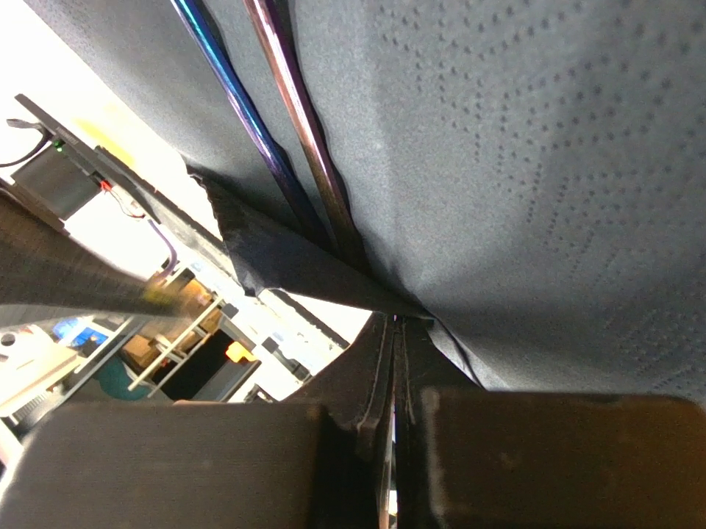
1. Estimate depth: the paper napkin at 614,243. Measure in inches.
2.4 inches
2. Which of these is closer to the viewer: pixel 390,288 or pixel 554,282?
pixel 554,282
3. In this picture, how far from the camera is the utensils at 305,126, in inches?
3.8 inches
4. How much is the distance from pixel 554,282 to the utensils at 305,126, in inches?
2.2 inches
5. What is the true 3D distance from pixel 390,288 to the paper napkin at 614,243, in inches?
3.4 inches
6. Pixel 269,204 is how far from the camera, in inches?
6.2 inches
